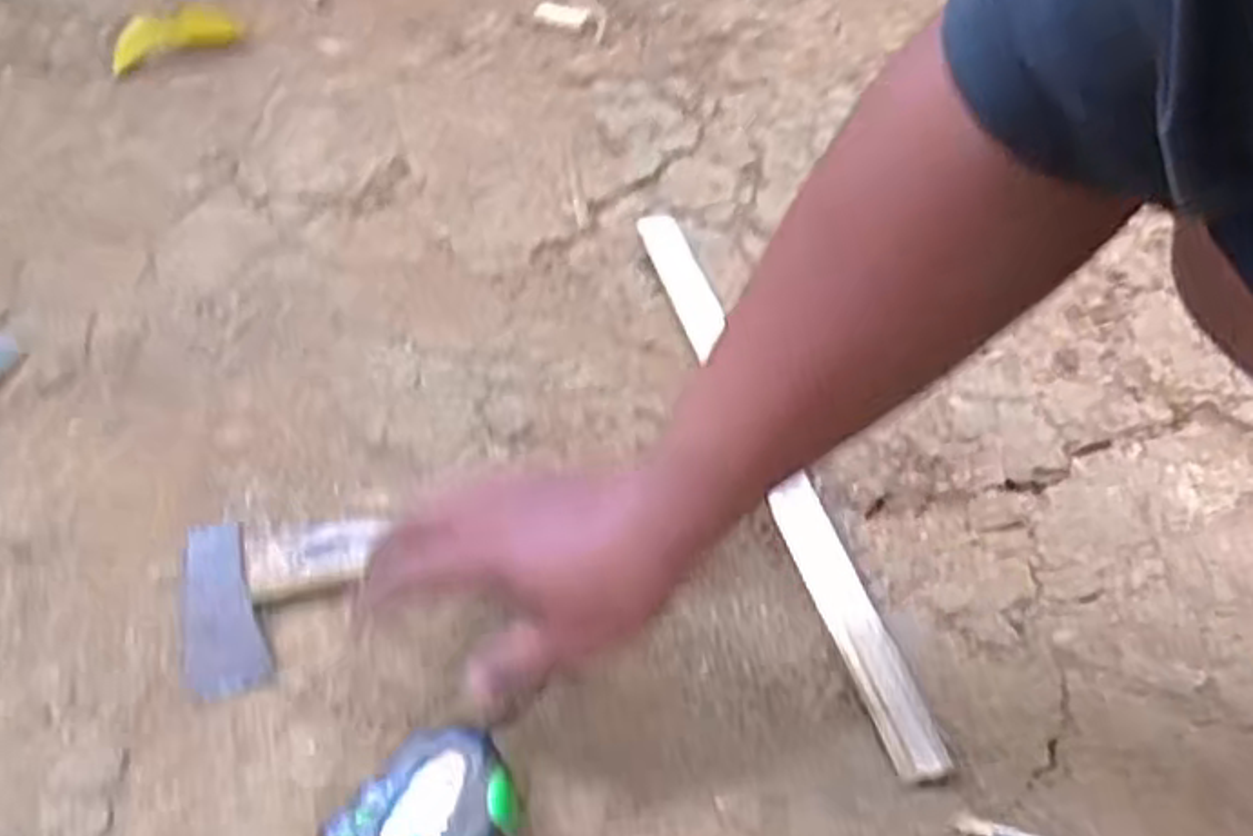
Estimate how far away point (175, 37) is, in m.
0.91
